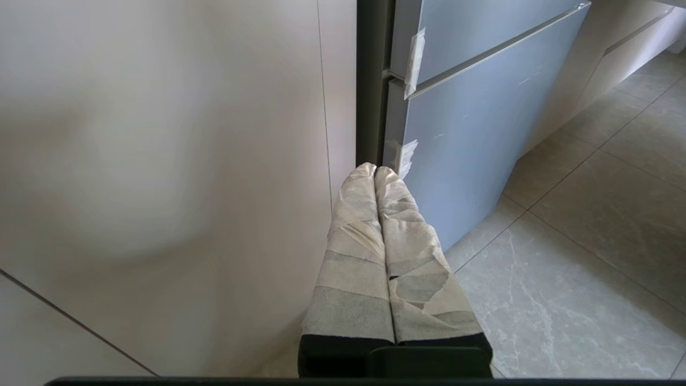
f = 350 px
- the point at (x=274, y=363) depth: 104.3 centimetres.
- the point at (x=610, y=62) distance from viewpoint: 149.3 centimetres.
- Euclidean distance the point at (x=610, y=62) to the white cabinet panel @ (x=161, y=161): 181.8 centimetres.
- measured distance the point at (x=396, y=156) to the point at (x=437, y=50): 19.6 centimetres.
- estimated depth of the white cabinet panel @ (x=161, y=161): 43.6 centimetres.
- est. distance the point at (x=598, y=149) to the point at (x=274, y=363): 167.0 centimetres.
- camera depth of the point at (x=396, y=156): 65.2 centimetres.
